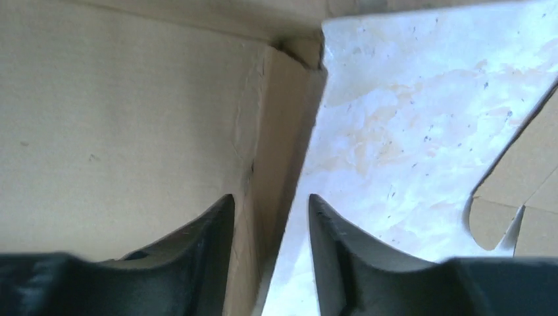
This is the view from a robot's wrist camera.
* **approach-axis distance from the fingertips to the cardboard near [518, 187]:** 31 mm
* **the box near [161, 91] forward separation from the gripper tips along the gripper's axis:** 29 mm
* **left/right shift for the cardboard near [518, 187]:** right 171 mm
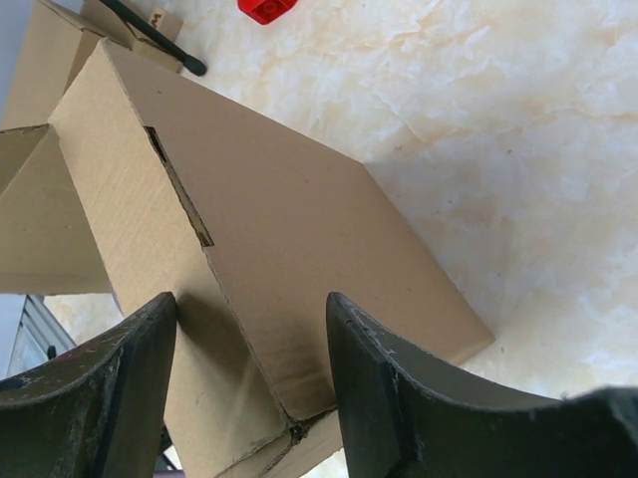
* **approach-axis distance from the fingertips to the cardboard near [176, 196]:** 29 mm
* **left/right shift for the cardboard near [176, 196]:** left 26 mm
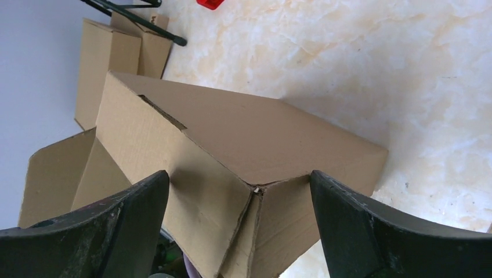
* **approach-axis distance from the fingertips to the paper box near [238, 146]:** 17 mm
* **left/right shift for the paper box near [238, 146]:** left 1 mm
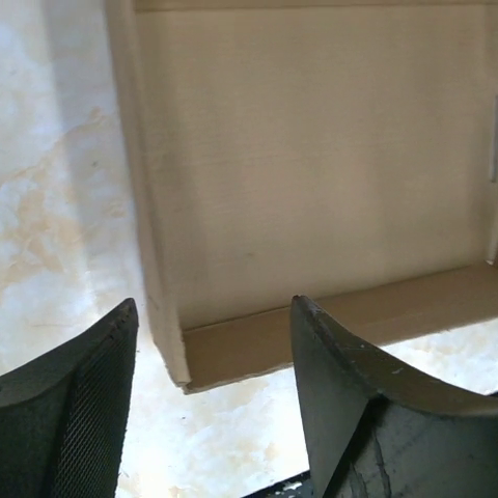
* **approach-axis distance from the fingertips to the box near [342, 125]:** 156 mm
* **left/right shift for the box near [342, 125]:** right 78 mm
